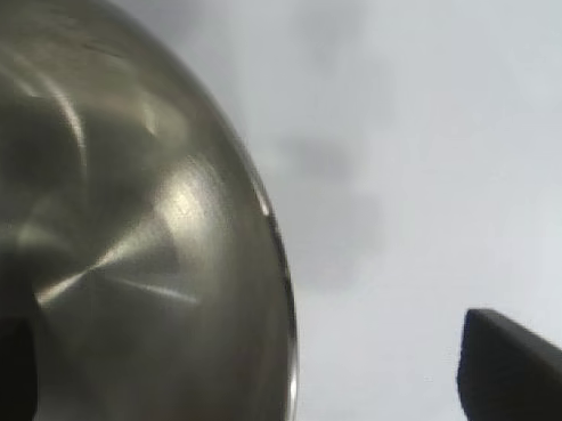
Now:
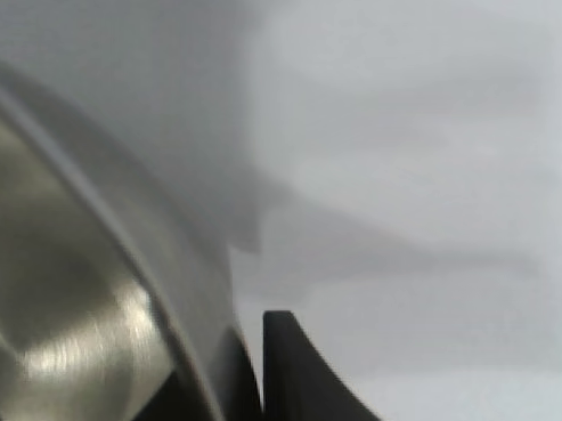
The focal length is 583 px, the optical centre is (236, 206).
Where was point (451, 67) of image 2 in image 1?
[345, 101]
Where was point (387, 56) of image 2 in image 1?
[296, 88]
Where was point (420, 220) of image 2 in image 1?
[315, 222]
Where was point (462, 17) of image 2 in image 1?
[355, 63]
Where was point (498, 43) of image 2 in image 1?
[381, 86]
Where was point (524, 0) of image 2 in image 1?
[401, 54]
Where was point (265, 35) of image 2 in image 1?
[199, 61]
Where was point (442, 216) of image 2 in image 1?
[333, 219]
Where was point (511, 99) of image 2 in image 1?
[388, 130]
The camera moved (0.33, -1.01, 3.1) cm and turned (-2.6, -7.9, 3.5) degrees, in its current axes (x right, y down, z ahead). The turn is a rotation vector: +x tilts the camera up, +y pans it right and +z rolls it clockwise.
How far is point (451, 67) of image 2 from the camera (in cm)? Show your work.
Same point in image 1: (345, 101)
Lens distortion: small
Without the rotation = (345, 101) rotated by (2.6, 7.9, -3.5) degrees = (425, 60)
Shift in x = 425 − 451 = -26 px
Pixels from centre = 425 − 236 = 189 px
Depth = (focal length × move right − pixels from centre × move ahead) ÷ shift = (583 × 0.33 − 189 × 3.1) ÷ (-26) = (192.39 − 585.9) ÷ (-26) = -393.51 ÷ (-26) = 15.1 cm
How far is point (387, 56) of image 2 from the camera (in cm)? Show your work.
Same point in image 1: (296, 88)
Lens distortion: small
Without the rotation = (296, 88) rotated by (2.6, 7.9, -3.5) degrees = (372, 51)
Shift in x = 372 − 387 = -15 px
Pixels from centre = 372 − 236 = 136 px
Depth = (focal length × move right − pixels from centre × move ahead) ÷ shift = (583 × 0.33 − 136 × 3.1) ÷ (-15) = (192.39 − 421.6) ÷ (-15) = -229.21 ÷ (-15) = 15.3 cm
